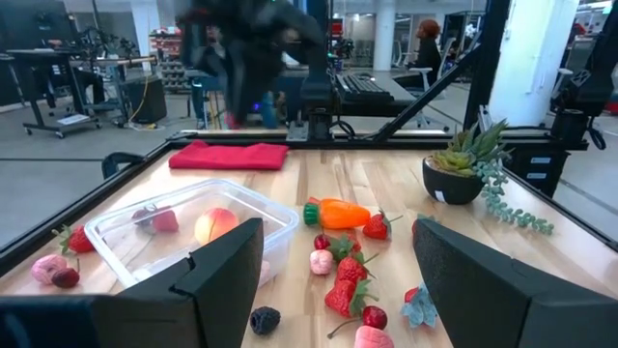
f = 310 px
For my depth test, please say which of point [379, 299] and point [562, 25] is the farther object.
point [562, 25]
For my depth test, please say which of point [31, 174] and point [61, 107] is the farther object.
point [61, 107]
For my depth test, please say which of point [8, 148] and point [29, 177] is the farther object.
point [8, 148]
